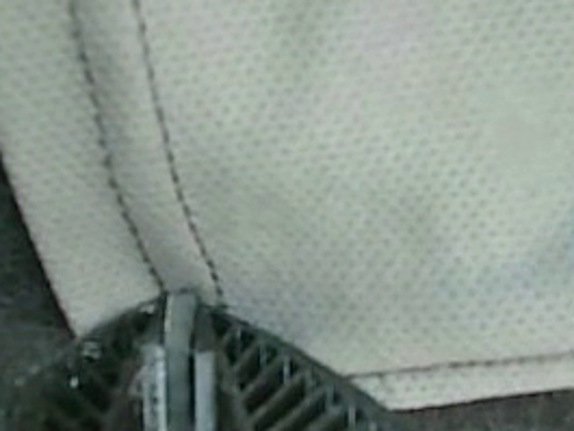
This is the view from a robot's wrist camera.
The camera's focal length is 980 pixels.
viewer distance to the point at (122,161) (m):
0.139
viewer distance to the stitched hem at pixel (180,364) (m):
0.141
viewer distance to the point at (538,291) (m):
0.155
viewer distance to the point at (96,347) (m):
0.128
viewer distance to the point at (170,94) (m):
0.131
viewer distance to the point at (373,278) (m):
0.151
